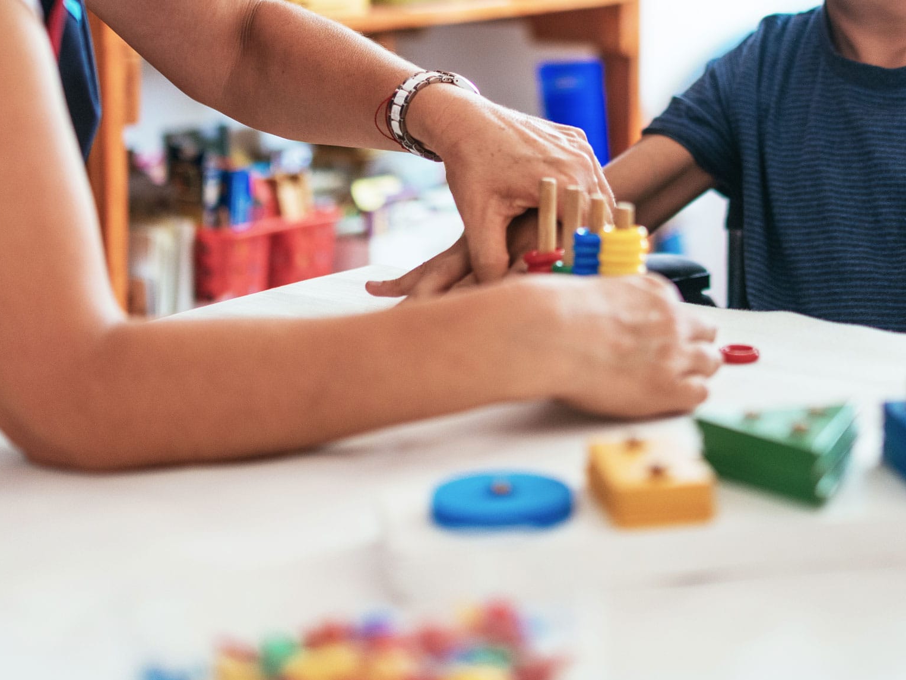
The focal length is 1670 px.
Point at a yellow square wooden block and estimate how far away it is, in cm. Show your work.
Pixel: (649, 482)
Edges: (586, 467), (713, 499)
Size in the image = √((713 - 586)² + (499 - 467)²) = 131 px
Real size ≈ 5.5 cm
Depth = focal length × real size / size in the image = 1670 × 5.5 / 131 = 70.1 cm
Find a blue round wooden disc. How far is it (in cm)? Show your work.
Pixel: (501, 500)
Edges: (431, 502), (571, 499)
Size in the image = √((571 - 431)² + (502 - 499)²) = 140 px
Real size ≈ 5.9 cm
Depth = focal length × real size / size in the image = 1670 × 5.9 / 140 = 70.4 cm
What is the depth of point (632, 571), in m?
0.692
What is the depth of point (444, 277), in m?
1.006
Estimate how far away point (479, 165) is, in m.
0.996
